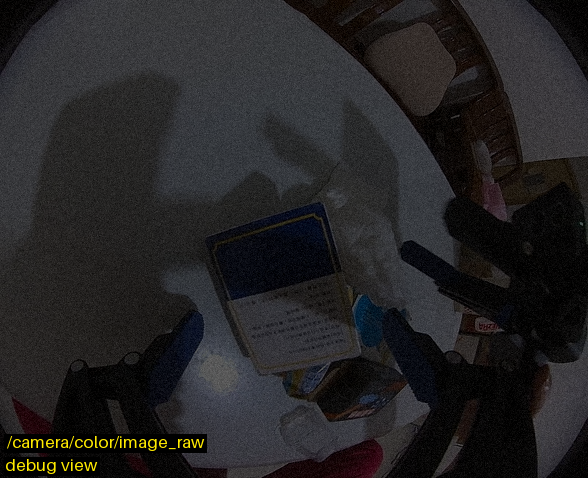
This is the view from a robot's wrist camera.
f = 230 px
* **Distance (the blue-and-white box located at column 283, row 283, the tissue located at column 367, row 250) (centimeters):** 4.5
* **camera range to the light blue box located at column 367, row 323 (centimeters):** 15.8
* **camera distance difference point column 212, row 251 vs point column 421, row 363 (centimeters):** 3.4
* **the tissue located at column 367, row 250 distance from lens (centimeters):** 10.8
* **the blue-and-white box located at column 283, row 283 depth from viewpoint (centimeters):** 10.4
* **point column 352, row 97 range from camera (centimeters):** 20.0
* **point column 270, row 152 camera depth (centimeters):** 14.2
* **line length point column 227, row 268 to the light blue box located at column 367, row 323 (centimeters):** 11.4
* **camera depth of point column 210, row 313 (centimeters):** 11.7
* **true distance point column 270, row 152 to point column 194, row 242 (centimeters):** 7.7
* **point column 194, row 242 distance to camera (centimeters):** 11.4
